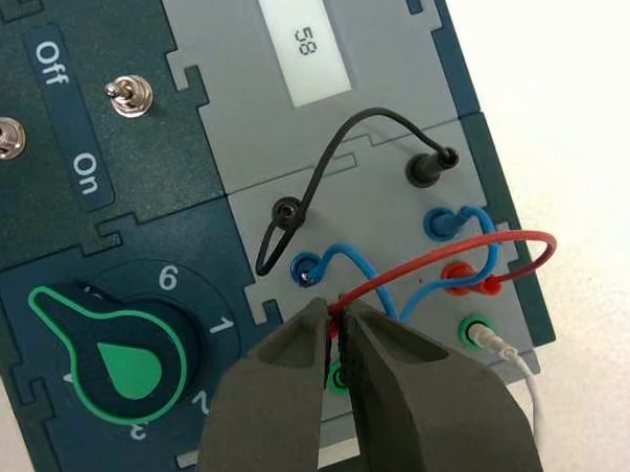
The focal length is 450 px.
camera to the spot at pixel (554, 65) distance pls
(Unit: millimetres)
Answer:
263 mm.
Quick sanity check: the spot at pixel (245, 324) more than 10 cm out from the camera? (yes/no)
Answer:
Yes.
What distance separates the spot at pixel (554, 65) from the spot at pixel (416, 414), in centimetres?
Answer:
26.3 cm.
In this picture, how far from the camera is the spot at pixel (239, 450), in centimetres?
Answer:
6.9 cm.
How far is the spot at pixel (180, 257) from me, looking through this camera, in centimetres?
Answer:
17.5 cm.
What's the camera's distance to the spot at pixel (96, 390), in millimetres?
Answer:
155 mm.
